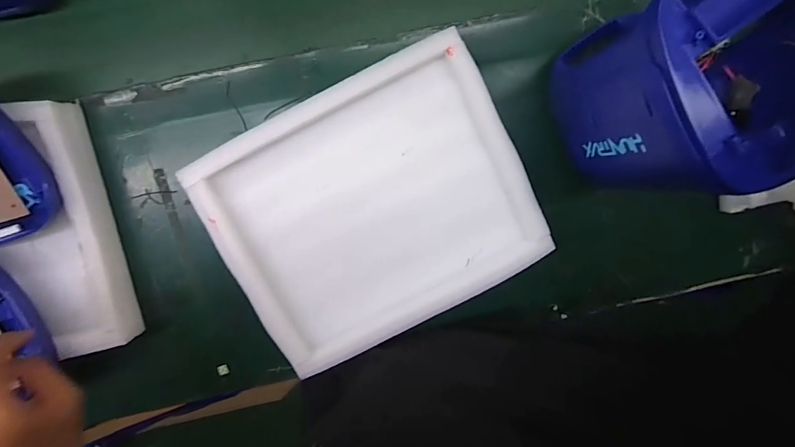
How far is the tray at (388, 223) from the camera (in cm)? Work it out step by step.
Opposite edges: (233, 276), (507, 133)
Real span: about 38.1 cm
Apparent span = sqrt((507 - 233)^2 + (276 - 133)^2) = 309 px
Focal length: about 390 px
Depth = focal length * real span / apparent span = 390 * 38.1 / 309 = 48.1 cm
